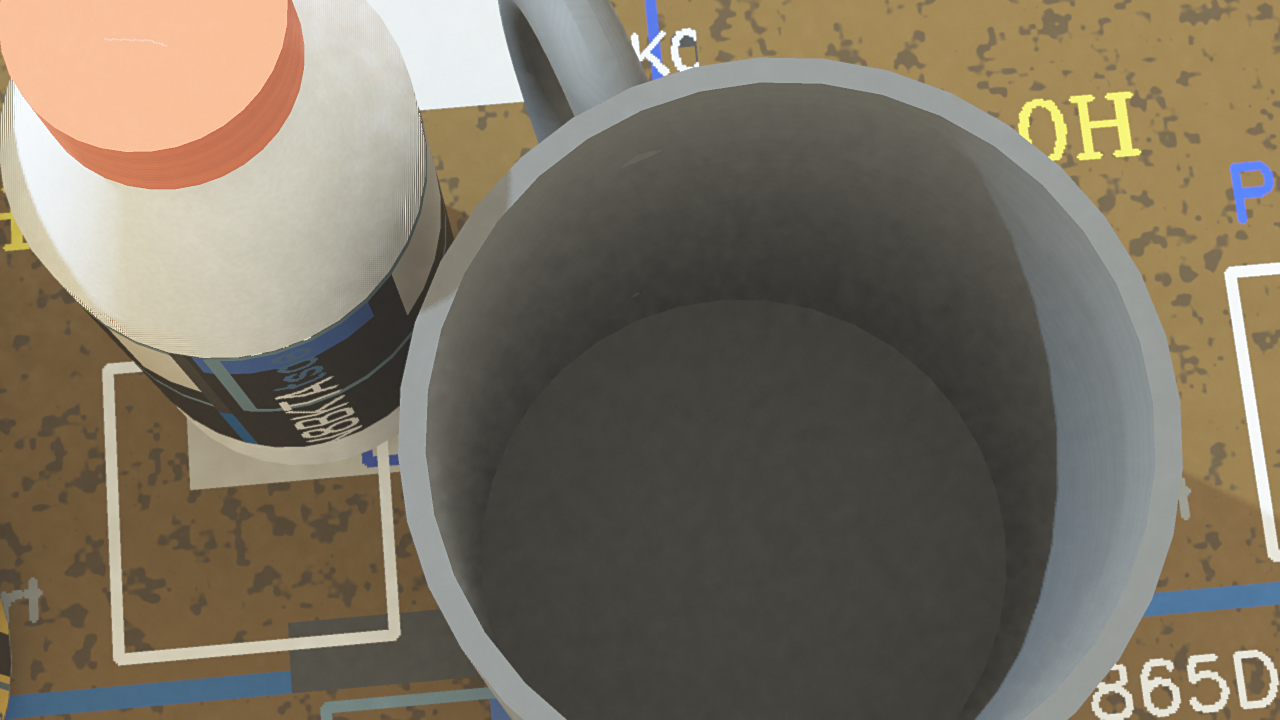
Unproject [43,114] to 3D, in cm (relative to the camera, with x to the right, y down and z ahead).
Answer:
(-6.1, -2.5, 23.2)

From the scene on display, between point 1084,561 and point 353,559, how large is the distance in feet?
0.393

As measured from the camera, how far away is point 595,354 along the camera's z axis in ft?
1.147

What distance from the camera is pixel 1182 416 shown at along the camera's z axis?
0.352 meters

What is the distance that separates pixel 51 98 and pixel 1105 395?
0.125 meters

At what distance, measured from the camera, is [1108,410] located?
0.268 m

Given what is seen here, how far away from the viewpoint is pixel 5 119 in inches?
10.57

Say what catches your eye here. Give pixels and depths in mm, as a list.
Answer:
- mug (782, 402): 348 mm

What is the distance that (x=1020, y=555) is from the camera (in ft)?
1.083

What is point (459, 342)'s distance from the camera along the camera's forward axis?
10.43 inches

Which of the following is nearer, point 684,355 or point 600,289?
point 600,289

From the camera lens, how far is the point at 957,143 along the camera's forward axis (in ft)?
0.852

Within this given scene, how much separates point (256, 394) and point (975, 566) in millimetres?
114

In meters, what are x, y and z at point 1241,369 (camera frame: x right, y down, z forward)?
(0.094, 0.001, 0.354)

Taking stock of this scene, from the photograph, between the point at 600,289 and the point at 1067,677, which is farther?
the point at 600,289

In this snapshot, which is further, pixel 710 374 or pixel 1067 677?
pixel 710 374

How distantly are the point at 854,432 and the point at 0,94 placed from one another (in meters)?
0.147

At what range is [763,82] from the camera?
0.839ft
